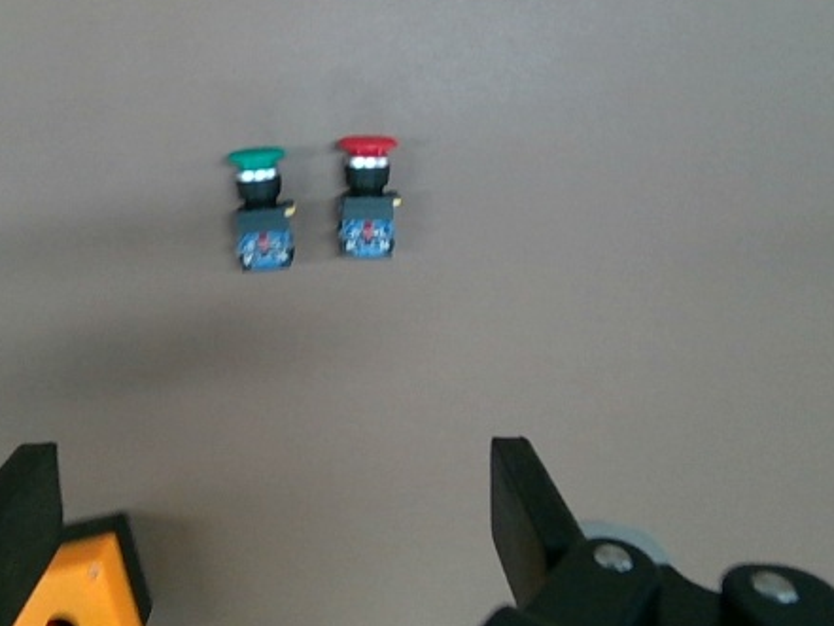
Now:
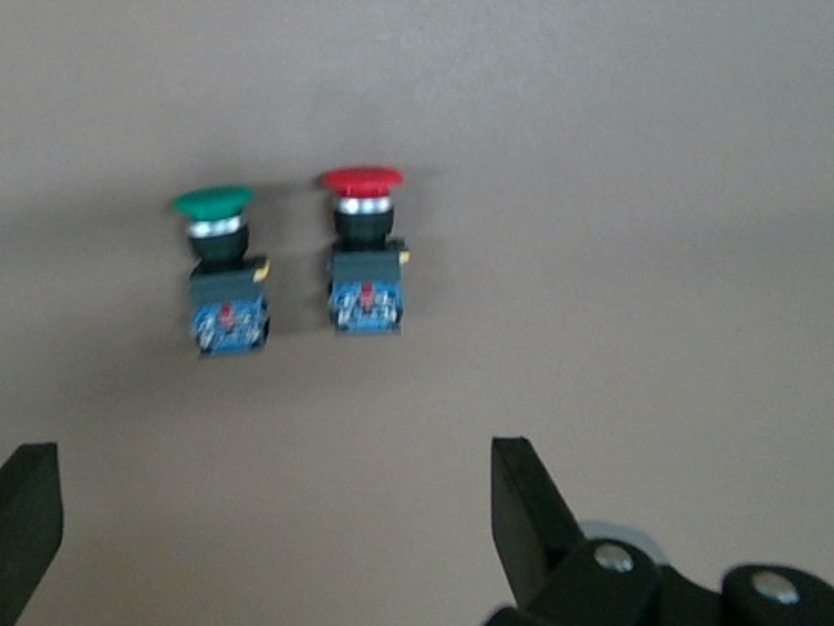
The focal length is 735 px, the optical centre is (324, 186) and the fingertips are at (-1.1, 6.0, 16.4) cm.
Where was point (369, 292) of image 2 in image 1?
[370, 227]
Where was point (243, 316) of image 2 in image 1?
[275, 242]
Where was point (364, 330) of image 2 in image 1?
[364, 255]
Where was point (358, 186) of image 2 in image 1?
[364, 148]
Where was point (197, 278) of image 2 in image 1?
[242, 213]
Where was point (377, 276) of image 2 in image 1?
[376, 215]
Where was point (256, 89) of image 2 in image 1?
[291, 77]
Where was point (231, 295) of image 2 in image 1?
[267, 226]
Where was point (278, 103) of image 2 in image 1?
[307, 87]
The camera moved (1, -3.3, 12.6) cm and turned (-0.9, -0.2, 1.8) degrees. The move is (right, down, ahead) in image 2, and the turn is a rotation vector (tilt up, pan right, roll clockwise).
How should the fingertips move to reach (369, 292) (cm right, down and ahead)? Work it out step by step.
Match in image 1: (370, 227)
Lens distortion: small
With the camera's turn undone = (370, 227) rotated by (0.9, 0.2, -1.8) degrees = (374, 214)
Parallax in y = 214 − 292 = -78 px
Pixels from centre = 214 − 186 = 28 px
Depth = (focal length × move down − pixels from centre × move ahead) / parallax = (735 × (-3.3) − 28 × 12.6) / (-78) = (-2425.5 − 352.8) / (-78) = -2778.3 / (-78) = 35.6 cm
Right of the camera = (x − centre x) × depth / focal length = (369 − 324) × 35.6 / 735 = 2.2 cm
Down from the camera = (y − centre y) × depth / focal length = (292 − 186) × 35.6 / 735 = 5.1 cm
Offset = (right, down, depth) − fingertips = (2.2, 5.1, 35.6) − (-1.1, 6.0, 16.4) = (3.3, -0.9, 19.2) cm
Would closing now pinch that exact spot? no
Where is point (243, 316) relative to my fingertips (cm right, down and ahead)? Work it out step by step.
Match in image 1: (275, 242)
Lens distortion: small
With the camera's turn undone = (275, 242) rotated by (0.9, 0.2, -1.8) degrees = (279, 232)
Parallax in y = 232 − 316 = -84 px
Pixels from centre = 232 − 186 = 46 px
Depth = (focal length × move down − pixels from centre × move ahead) / parallax = (735 × (-3.3) − 46 × 12.6) / (-84) = (-2425.5 − 579.6) / (-84) = -3005.1 / (-84) = 35.8 cm
Right of the camera = (x − centre x) × depth / focal length = (243 − 324) × 35.8 / 735 = -3.9 cm
Down from the camera = (y − centre y) × depth / focal length = (316 − 186) × 35.8 / 735 = 6.3 cm
Offset = (right, down, depth) − fingertips = (-3.9, 6.3, 35.8) − (-1.1, 6.0, 16.4) = (-2.8, 0.3, 19.4) cm
Would closing now pinch that exact spot? no
